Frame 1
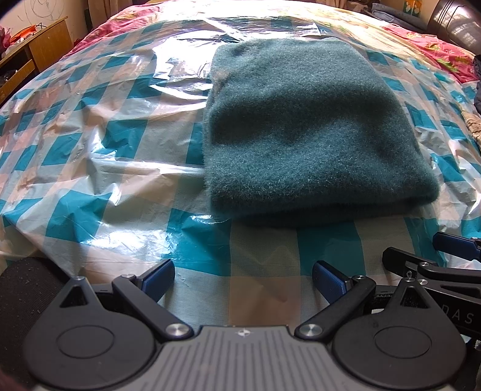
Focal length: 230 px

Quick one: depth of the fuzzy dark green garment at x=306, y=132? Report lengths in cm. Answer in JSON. {"answer_cm": 17.7}
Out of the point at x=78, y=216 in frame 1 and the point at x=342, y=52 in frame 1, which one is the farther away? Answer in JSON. {"answer": "point at x=342, y=52 in frame 1"}
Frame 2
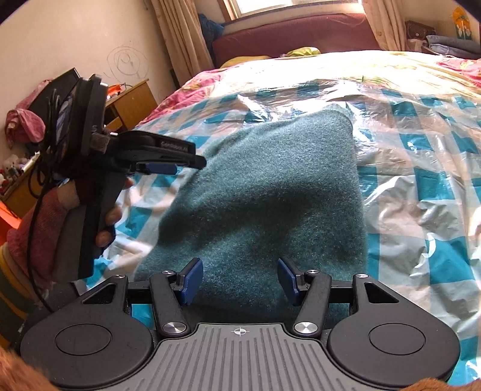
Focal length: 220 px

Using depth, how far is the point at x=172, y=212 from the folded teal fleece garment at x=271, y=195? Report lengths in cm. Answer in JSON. {"answer_cm": 11.5}
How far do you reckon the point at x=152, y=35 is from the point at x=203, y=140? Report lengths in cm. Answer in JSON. {"answer_cm": 234.6}
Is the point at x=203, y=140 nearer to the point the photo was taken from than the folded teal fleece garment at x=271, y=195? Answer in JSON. {"answer": false}
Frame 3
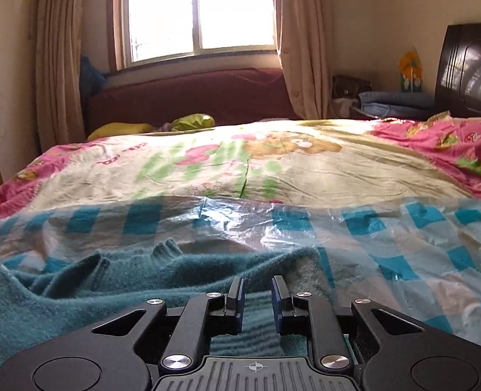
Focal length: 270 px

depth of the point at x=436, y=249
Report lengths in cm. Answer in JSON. {"answer_cm": 26.9}
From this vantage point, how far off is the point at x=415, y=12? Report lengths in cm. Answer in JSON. {"answer_cm": 110.0}
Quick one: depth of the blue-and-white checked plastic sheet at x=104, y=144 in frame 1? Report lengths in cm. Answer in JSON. {"answer_cm": 22.3}
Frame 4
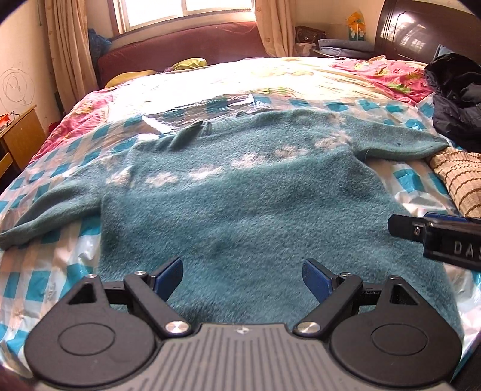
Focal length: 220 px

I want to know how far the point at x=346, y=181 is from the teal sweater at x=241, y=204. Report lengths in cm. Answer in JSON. {"answer_cm": 15.8}
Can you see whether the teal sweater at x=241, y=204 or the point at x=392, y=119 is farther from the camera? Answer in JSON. {"answer": "point at x=392, y=119"}
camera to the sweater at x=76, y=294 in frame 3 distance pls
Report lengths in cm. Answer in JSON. {"answer_cm": 25.4}
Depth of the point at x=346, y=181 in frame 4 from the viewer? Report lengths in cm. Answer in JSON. {"answer_cm": 30.3}
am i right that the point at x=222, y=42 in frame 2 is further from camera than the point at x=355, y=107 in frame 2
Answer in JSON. {"answer": true}
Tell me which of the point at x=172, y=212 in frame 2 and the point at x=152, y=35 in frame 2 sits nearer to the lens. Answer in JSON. {"answer": "point at x=172, y=212 in frame 2"}
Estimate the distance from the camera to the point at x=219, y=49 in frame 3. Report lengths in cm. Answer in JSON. {"answer_cm": 190.4}
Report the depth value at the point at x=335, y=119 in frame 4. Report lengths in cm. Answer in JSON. {"answer_cm": 42.7}
